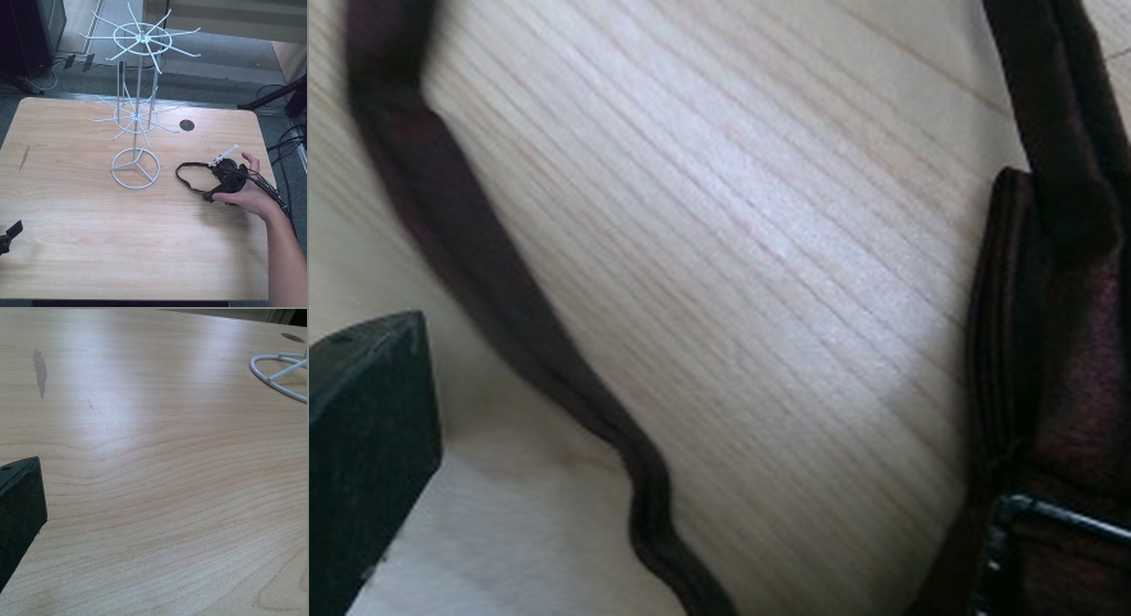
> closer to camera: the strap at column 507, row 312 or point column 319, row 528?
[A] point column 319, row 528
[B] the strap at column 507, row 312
[A]
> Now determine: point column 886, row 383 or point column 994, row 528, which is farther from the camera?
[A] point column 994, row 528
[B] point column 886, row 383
[B]
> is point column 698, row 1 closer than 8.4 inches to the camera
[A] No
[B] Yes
[B]
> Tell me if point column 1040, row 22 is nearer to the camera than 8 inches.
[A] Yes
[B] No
[A]
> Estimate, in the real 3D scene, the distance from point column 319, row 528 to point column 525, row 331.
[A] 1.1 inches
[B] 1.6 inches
[B]
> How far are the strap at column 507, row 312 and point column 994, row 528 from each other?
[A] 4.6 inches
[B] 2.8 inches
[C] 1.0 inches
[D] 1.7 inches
[B]
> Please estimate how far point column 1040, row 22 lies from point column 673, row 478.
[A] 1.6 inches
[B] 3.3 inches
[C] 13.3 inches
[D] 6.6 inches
[B]
